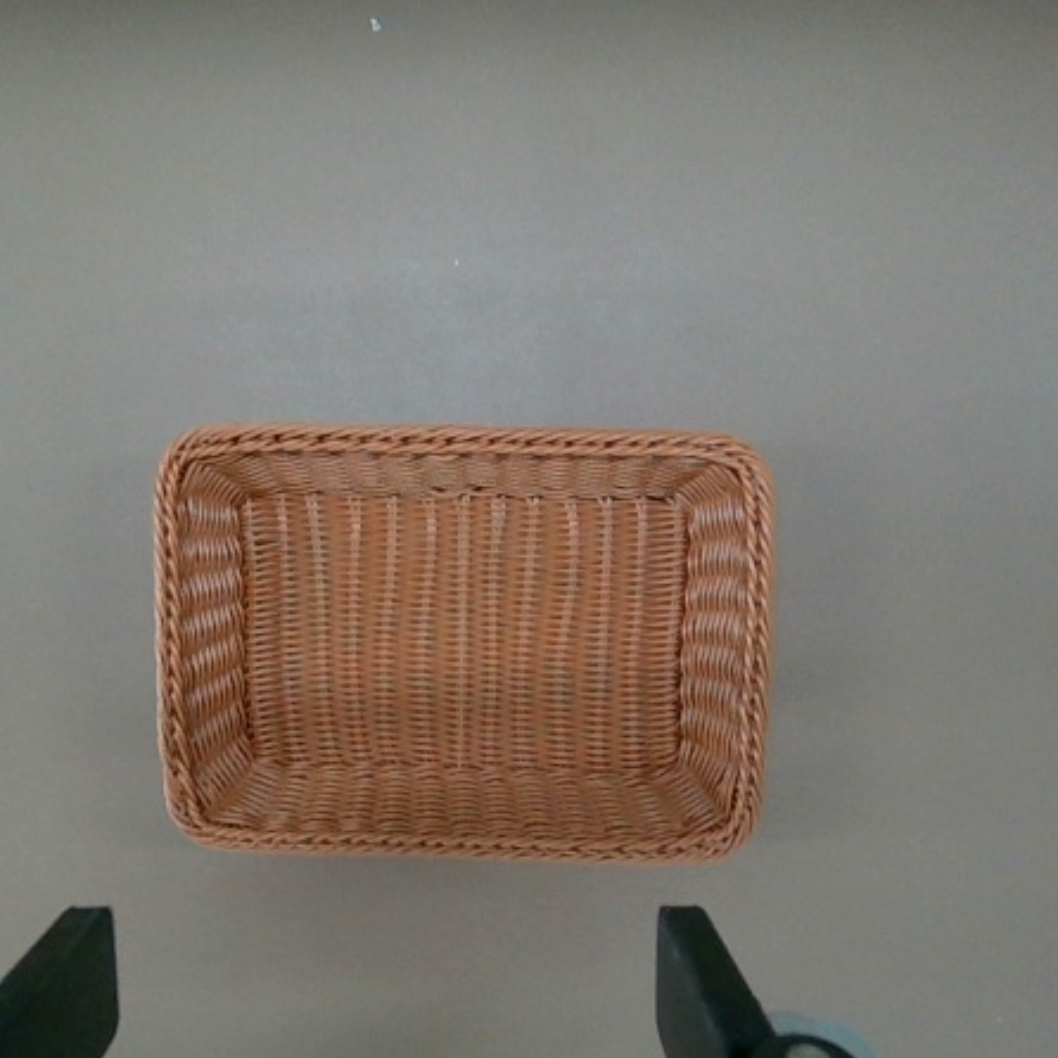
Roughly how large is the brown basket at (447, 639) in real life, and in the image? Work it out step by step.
Real size ≈ 33.8 cm
Edges: (159, 636), (766, 648)
Size in pixels = sqrt((766 - 159)^2 + (648 - 636)^2) = 607 px
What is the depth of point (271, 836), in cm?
53.4
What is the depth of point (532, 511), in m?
0.566
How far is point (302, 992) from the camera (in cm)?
60.5
